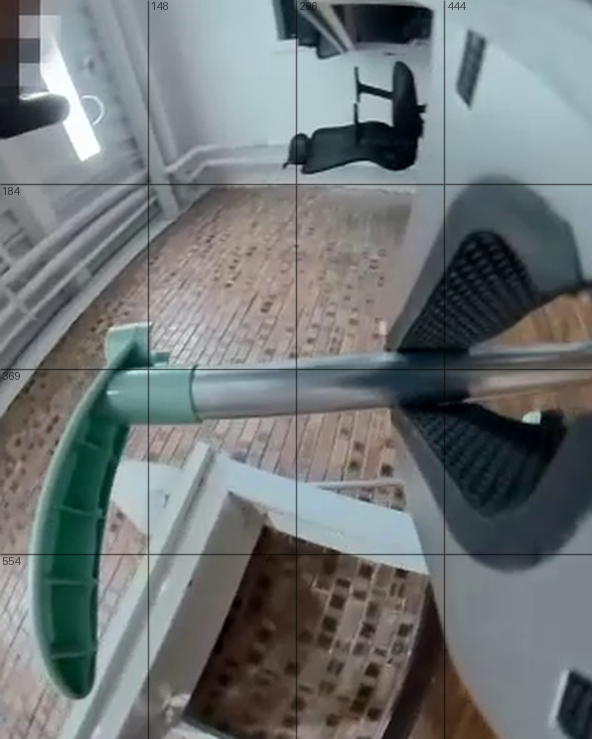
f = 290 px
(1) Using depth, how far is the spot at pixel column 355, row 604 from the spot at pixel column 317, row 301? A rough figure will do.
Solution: 135 centimeters
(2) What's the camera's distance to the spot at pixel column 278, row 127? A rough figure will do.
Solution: 215 centimeters
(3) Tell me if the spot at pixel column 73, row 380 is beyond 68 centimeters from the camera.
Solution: yep
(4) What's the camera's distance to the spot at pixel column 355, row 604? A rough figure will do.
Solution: 74 centimeters
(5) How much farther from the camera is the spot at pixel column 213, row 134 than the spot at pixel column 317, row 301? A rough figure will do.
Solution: 72 centimeters
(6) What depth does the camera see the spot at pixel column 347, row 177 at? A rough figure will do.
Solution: 253 centimeters
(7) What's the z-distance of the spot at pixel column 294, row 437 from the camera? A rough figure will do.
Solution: 109 centimeters
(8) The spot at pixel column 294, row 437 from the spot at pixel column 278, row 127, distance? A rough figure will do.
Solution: 260 centimeters
